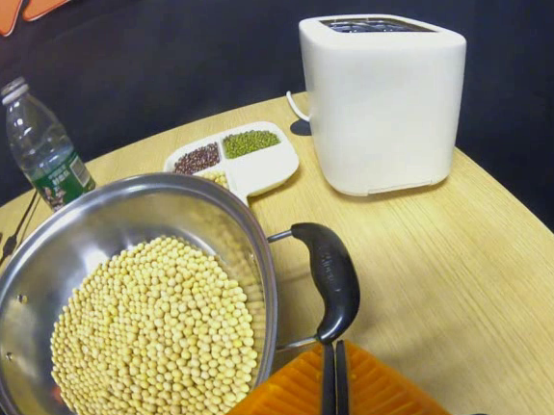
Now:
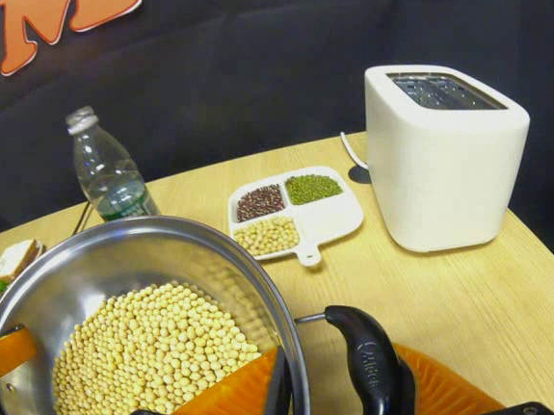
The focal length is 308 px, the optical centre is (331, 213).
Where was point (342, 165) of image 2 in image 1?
[285, 120]
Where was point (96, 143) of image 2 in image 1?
[27, 112]
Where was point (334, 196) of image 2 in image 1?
[270, 147]
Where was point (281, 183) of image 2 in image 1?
[219, 141]
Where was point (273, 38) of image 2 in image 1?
[216, 6]
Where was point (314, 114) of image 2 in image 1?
[260, 79]
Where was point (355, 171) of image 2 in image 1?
[296, 125]
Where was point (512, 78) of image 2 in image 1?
[467, 36]
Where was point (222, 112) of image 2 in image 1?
[166, 82]
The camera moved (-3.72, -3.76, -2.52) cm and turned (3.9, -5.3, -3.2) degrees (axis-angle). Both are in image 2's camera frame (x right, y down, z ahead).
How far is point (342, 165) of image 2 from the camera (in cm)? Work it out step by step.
Match in image 1: (285, 120)
Lens distortion: too large to triangulate
Depth ≈ 46.5 cm
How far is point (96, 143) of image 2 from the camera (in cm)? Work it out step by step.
Match in image 1: (27, 112)
Lens distortion: too large to triangulate
Depth ≈ 20.9 cm
